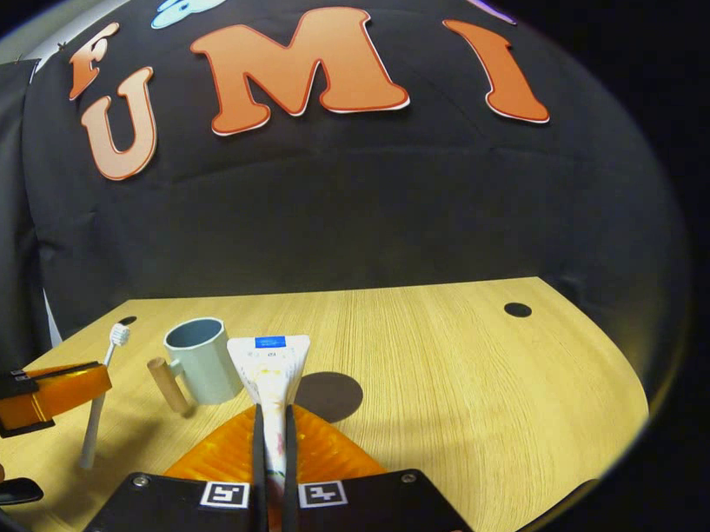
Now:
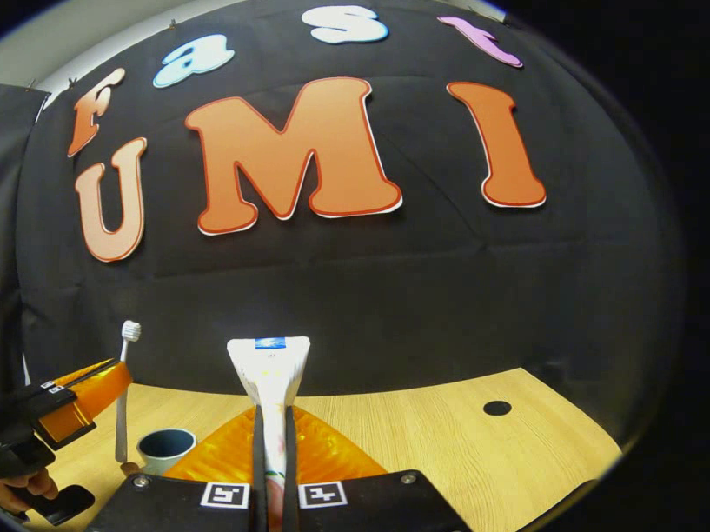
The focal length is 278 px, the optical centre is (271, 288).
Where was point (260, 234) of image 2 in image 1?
[273, 130]
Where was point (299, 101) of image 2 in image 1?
[301, 24]
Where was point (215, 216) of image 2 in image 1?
[228, 118]
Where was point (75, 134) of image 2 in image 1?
[74, 80]
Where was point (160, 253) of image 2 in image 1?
[175, 161]
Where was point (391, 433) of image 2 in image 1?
[415, 323]
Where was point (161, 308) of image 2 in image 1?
[179, 212]
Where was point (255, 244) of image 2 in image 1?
[270, 140]
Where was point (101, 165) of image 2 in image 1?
[106, 98]
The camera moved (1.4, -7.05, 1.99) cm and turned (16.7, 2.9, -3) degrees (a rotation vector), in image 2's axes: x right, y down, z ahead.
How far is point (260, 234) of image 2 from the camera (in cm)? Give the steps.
Same point in image 1: (273, 130)
Lens distortion: too large to triangulate
Depth ≈ 46.0 cm
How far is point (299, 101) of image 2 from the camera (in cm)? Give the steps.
Same point in image 1: (301, 24)
Lens distortion: too large to triangulate
Depth ≈ 37.4 cm
